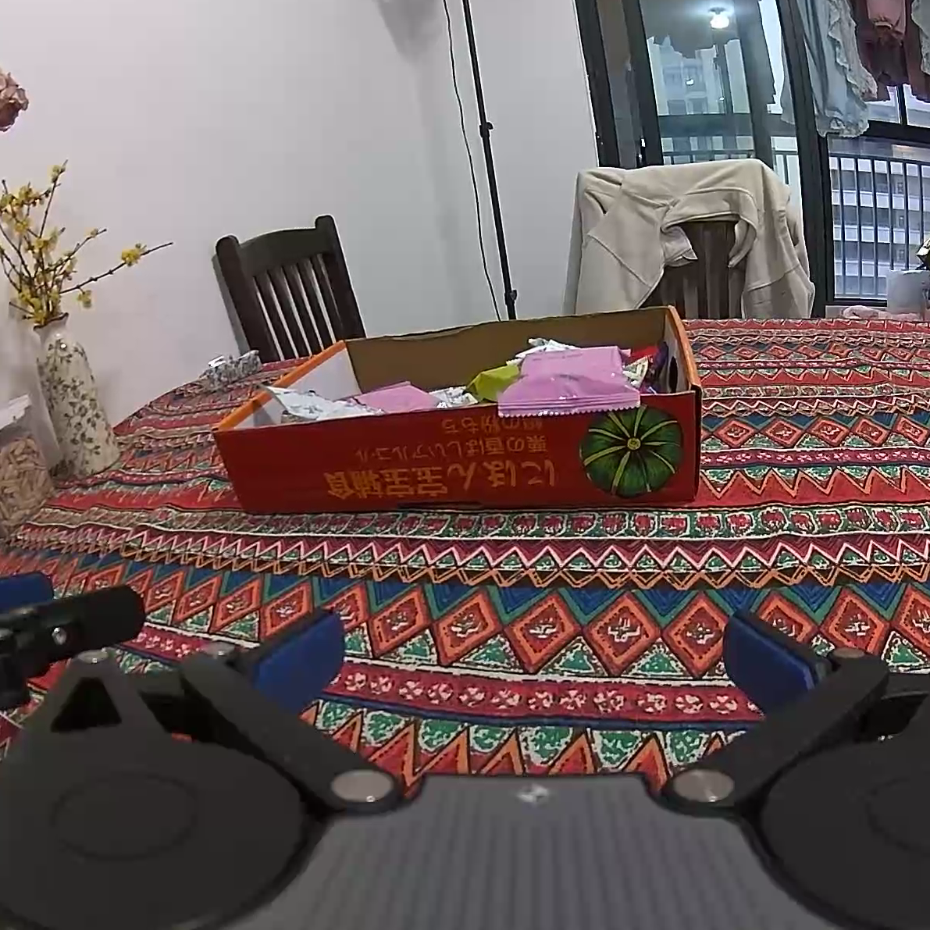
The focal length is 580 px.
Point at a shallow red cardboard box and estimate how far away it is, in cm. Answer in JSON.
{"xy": [457, 461], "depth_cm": 34.8}
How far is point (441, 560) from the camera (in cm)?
32.2
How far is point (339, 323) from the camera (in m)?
1.272
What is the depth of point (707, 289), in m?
1.197
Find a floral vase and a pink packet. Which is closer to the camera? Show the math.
Floral vase: pixel (74, 406), depth ≈ 51.2 cm
Pink packet: pixel (570, 379), depth ≈ 32.1 cm
Comparison: 32.1 < 51.2
Closer: pink packet
